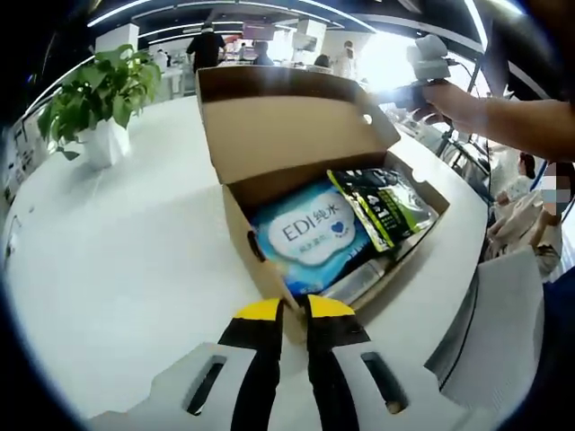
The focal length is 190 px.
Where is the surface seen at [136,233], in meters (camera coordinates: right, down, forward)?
(-0.236, 0.028, 0.208)

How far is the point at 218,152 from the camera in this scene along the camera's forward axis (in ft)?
0.590

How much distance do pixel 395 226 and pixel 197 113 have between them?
2.219 ft

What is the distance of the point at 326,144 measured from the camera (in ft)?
0.801

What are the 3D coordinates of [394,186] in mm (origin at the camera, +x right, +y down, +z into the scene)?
(149, -41, 253)

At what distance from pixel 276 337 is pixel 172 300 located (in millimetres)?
166

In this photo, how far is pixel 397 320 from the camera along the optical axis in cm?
18.8

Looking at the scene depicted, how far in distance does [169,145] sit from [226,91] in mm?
286

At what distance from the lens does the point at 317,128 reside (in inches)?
9.71

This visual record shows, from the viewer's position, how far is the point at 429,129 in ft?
5.691

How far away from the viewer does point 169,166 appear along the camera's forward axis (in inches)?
12.55

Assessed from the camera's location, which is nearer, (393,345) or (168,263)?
(393,345)

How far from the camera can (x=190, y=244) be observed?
0.719ft

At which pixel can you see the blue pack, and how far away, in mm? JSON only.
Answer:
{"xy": [314, 236], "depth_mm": 214}

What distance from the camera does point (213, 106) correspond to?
0.191 metres

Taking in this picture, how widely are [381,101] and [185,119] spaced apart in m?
0.569

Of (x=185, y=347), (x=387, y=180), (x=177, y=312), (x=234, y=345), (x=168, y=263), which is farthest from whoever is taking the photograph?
(x=387, y=180)

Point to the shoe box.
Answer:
(236, 225)

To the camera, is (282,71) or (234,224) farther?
(282,71)
